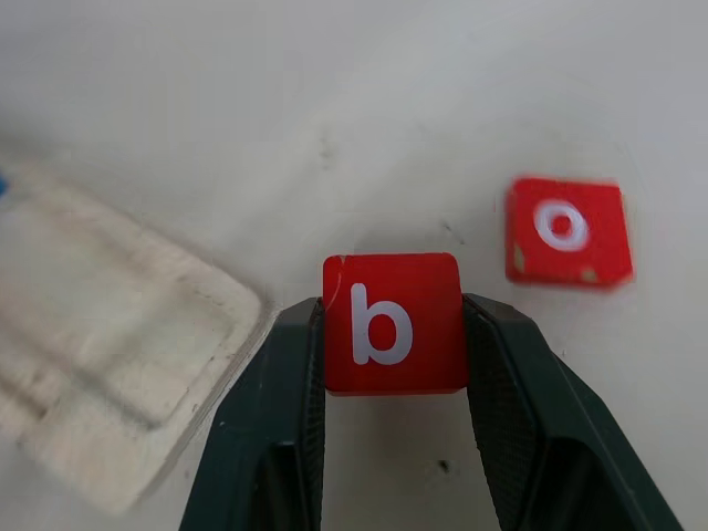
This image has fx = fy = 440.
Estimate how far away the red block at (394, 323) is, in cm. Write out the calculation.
True size ≈ 2.9 cm
Edges: (393, 254), (396, 392)
Size in the image = √((396 - 393)² + (392 - 254)²) = 138 px
Distance from the camera = focal length × true size / size in the image = 440 × 2.9 / 138 = 9.2 cm
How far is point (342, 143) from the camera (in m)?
0.141
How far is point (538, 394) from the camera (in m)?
0.063
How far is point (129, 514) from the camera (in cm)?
10.0
